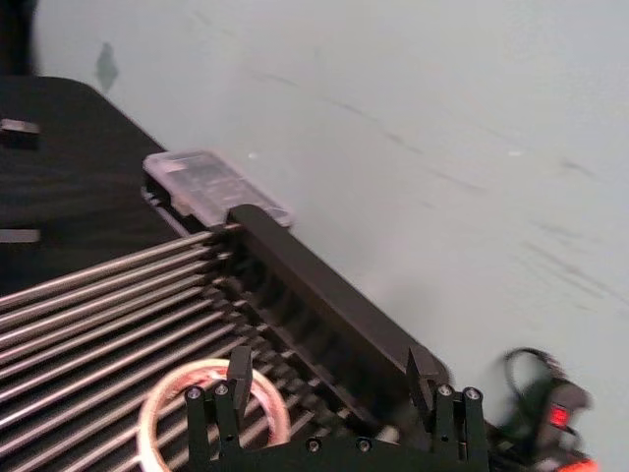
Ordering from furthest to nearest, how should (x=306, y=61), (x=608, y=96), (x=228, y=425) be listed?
(x=306, y=61) > (x=608, y=96) > (x=228, y=425)

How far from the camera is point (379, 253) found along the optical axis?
365 millimetres

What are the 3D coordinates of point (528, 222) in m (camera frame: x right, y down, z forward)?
(0.149, -0.014, 0.272)

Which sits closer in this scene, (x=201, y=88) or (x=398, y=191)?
(x=398, y=191)

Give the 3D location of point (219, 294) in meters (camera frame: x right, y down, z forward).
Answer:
(-0.087, 0.047, 0.346)

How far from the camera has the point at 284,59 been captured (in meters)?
0.38

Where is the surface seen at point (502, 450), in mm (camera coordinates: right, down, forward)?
(135, 152, 278)

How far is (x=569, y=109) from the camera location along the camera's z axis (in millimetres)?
239

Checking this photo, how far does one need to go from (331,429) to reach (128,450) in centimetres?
13.4

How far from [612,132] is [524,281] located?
0.369 feet

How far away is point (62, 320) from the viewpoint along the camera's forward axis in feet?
0.82

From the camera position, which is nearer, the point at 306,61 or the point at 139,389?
the point at 139,389

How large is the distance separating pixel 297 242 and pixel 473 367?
186 millimetres

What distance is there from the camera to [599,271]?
252 mm

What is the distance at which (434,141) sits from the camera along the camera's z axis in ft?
0.98

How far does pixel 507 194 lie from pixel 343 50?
182 mm

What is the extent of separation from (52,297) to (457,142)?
11.67 inches

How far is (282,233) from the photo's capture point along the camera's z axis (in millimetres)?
321

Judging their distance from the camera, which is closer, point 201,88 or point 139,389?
point 139,389

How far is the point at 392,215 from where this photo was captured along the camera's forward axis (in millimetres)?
345

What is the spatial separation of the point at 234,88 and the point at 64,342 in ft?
1.01

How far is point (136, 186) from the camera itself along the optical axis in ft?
1.52

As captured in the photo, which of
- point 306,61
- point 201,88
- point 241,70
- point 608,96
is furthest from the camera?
point 201,88
